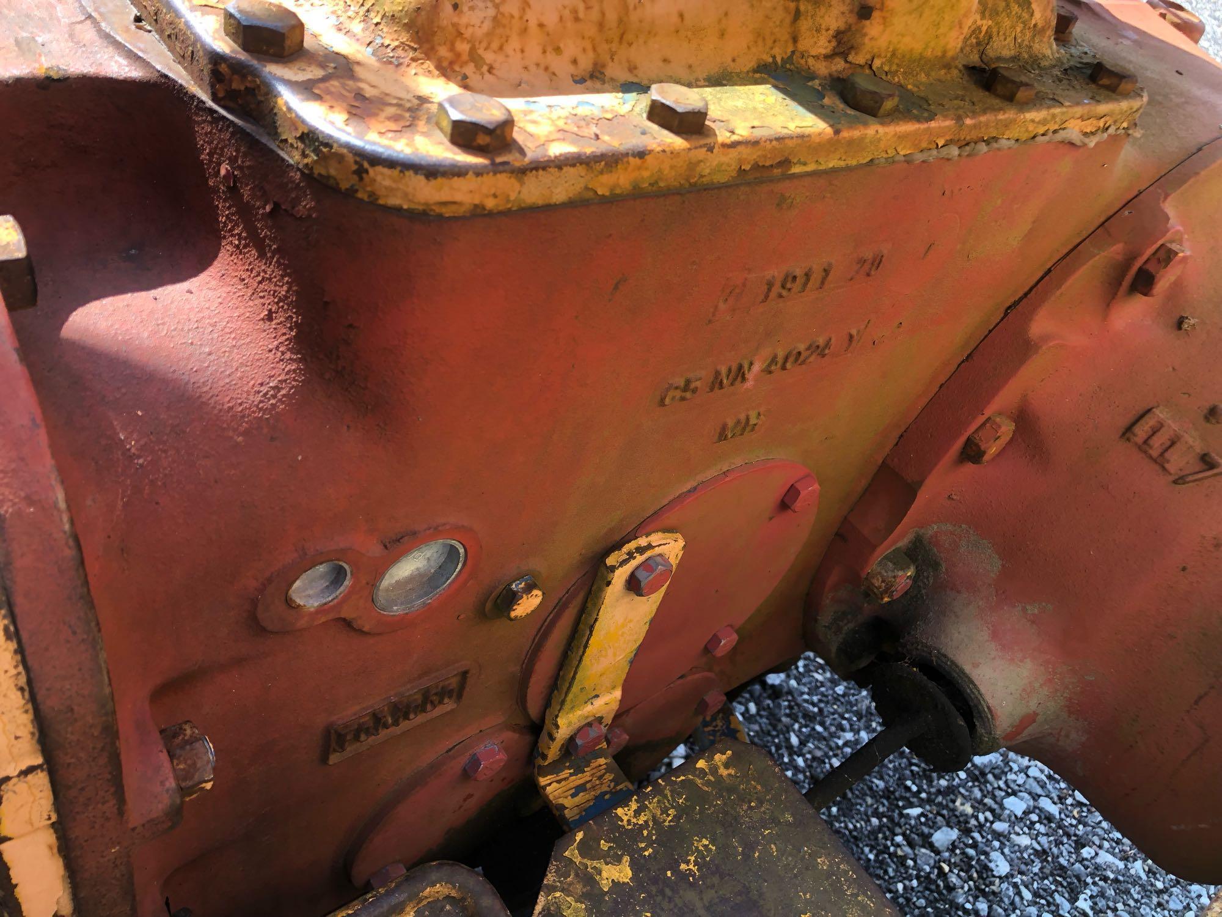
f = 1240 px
Input: What's the actual width across the yellow painted metal plate near (605, 642)? Give it in meters. Reply in plain English.
Output: My estimate is 0.027 metres.
Input: Compute the norm of the vector from the rusted bolt near (189, 757) to the raised cast nameplate near (393, 716). Give it in meters. Reply in plain English.
Output: Best guess: 0.106 metres.
Input: Which is farther from the spot the photo was taken from, the yellow painted metal plate near (605, 642) or the hex head bolt near (475, 122)? Reply in plain English.
Output: I'd go with the yellow painted metal plate.
